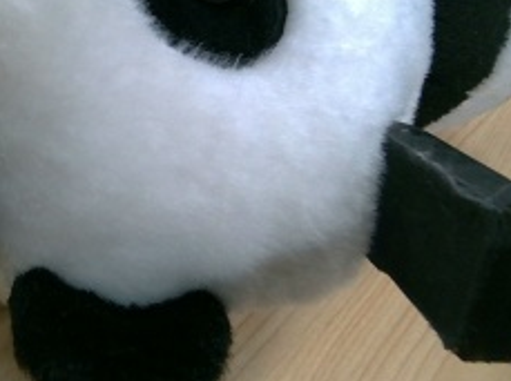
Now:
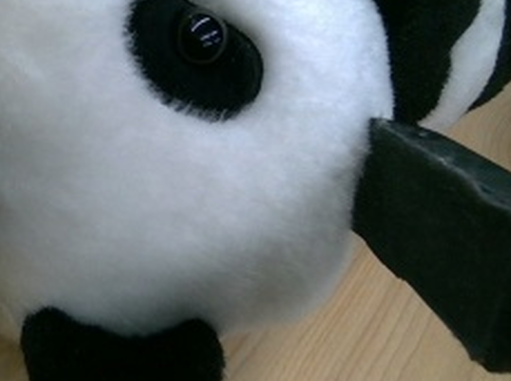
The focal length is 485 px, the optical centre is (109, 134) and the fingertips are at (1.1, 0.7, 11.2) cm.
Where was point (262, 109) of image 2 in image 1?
[284, 54]
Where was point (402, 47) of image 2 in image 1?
[452, 1]
